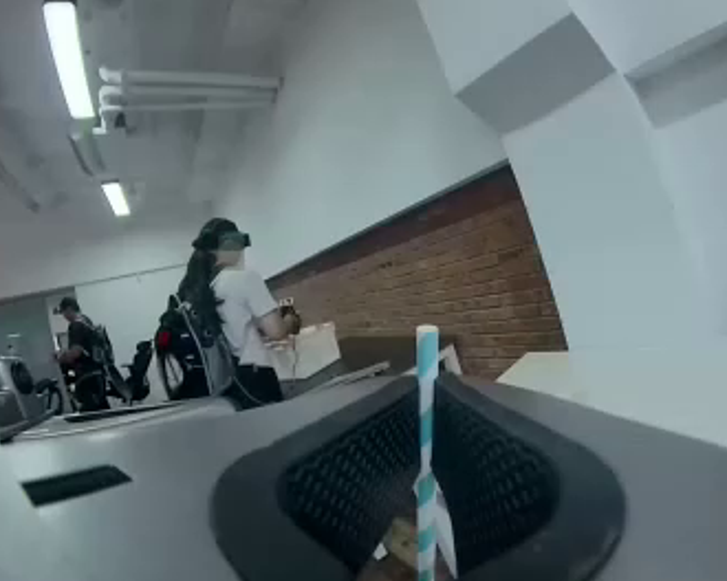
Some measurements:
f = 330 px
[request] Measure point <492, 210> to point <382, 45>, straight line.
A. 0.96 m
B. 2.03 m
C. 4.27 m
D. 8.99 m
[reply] A
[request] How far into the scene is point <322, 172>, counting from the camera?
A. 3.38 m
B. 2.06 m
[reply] B
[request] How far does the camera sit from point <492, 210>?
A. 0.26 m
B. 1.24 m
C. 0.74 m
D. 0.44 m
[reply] B
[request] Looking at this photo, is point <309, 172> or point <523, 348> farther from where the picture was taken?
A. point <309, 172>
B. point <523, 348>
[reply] A
